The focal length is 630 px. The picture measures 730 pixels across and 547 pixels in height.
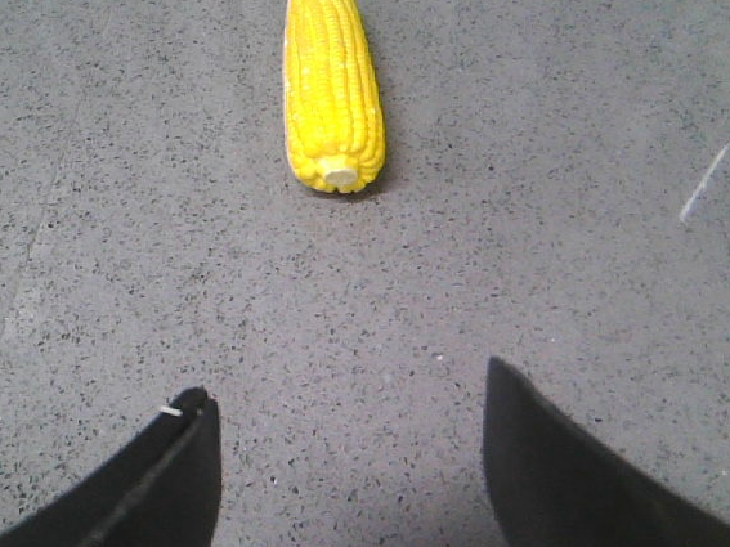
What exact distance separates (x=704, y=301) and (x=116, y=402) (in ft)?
0.91

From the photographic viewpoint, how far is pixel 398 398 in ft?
0.92

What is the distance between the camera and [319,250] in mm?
320

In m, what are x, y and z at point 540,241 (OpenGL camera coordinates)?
(0.089, 0.017, -0.328)

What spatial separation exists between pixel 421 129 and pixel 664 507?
1.027 feet

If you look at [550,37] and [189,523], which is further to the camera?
[550,37]

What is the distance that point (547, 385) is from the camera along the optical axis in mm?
286

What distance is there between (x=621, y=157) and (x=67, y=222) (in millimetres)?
301

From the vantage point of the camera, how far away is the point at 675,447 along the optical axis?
27.4 cm

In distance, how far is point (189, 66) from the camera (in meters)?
0.39

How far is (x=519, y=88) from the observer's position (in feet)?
1.28

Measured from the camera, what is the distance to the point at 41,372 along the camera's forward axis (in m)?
0.28

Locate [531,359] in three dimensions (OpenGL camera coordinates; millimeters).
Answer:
(75, -39, -292)

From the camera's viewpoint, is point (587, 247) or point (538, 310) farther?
point (587, 247)

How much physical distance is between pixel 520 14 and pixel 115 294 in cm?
31.7

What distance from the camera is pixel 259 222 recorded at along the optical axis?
1.075 ft

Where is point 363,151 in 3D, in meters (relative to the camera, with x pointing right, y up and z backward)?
(-0.001, 0.060, -0.311)

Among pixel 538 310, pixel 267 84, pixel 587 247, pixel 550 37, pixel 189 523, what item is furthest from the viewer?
pixel 550 37

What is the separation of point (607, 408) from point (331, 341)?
12.3cm

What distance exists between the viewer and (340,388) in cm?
28.1

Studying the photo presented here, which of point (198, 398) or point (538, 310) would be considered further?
point (538, 310)

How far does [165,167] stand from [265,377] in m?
0.14

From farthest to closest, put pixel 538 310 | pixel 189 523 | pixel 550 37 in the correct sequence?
pixel 550 37
pixel 538 310
pixel 189 523
